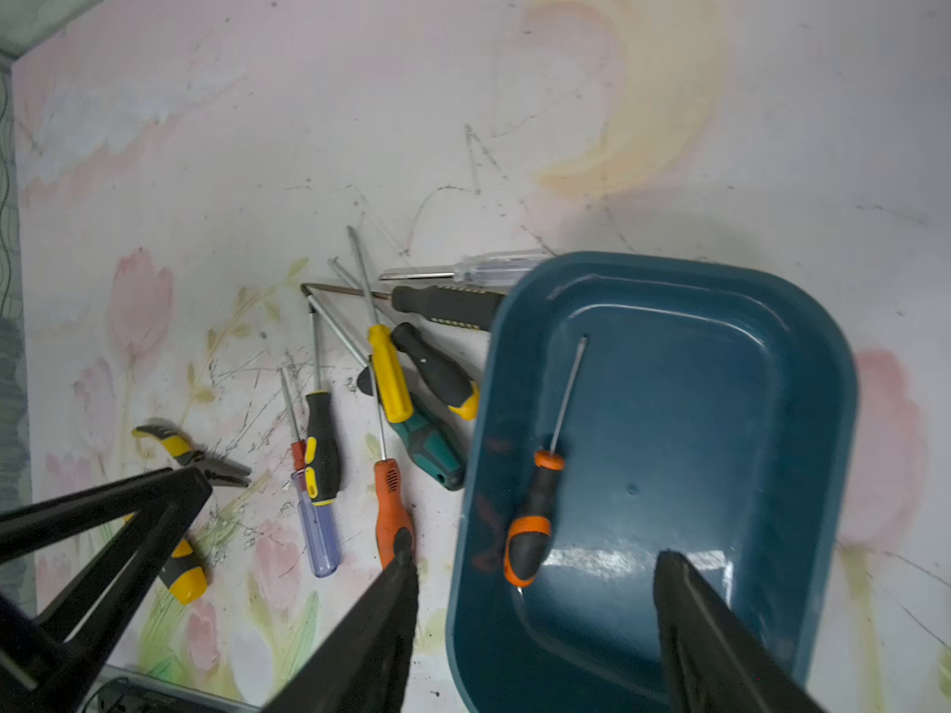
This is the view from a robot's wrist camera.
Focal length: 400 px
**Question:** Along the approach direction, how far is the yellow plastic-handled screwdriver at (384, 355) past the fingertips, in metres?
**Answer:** 0.184 m

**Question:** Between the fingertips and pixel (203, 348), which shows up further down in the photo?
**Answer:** The fingertips

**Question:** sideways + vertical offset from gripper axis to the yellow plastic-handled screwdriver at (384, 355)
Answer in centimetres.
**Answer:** Left by 10.4 cm, down by 3.9 cm

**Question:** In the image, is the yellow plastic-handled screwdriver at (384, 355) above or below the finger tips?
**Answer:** Above

